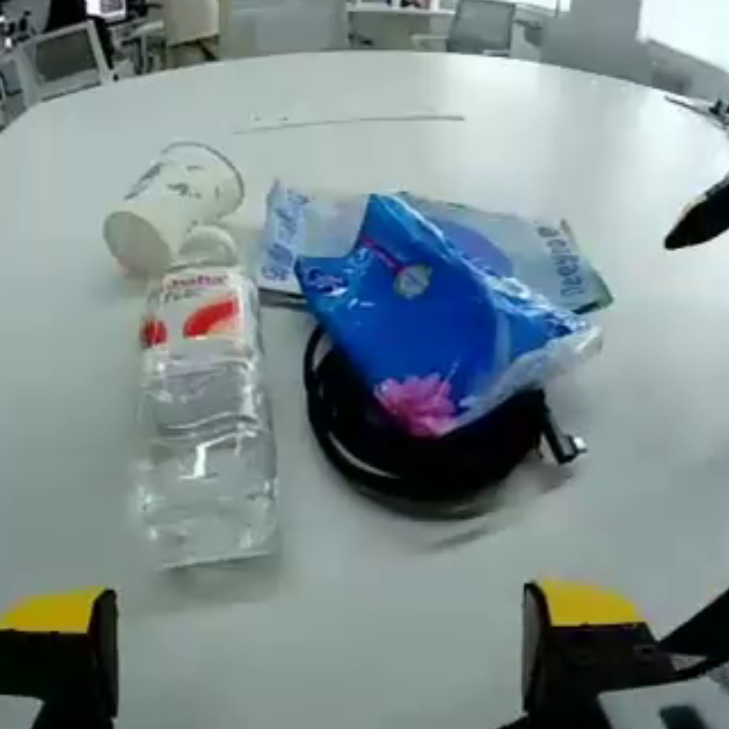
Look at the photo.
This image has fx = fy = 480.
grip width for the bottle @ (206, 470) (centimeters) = 4.6
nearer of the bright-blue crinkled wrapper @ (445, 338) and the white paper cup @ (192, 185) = bright-blue crinkled wrapper
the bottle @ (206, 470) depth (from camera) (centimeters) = 17.0
